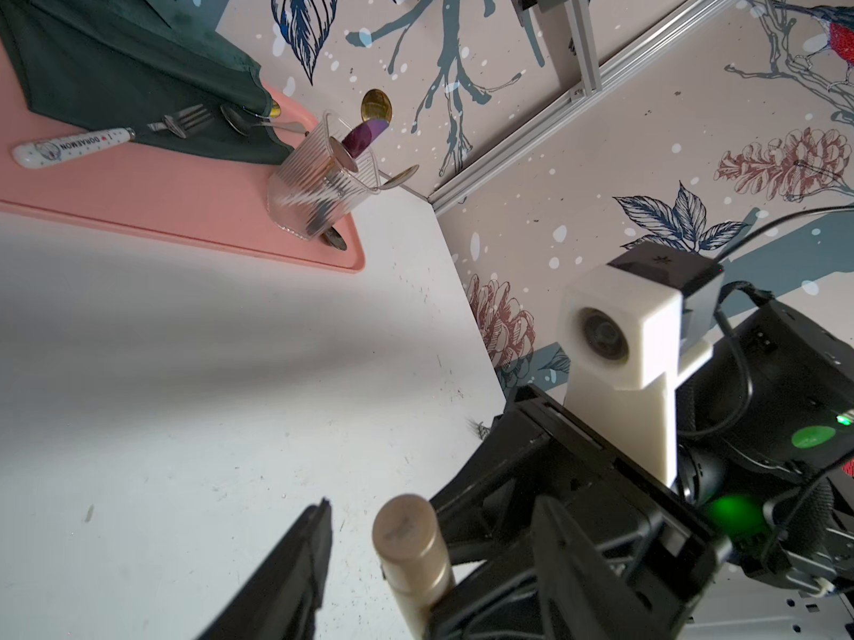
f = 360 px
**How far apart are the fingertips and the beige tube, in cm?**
~1.2 centimetres

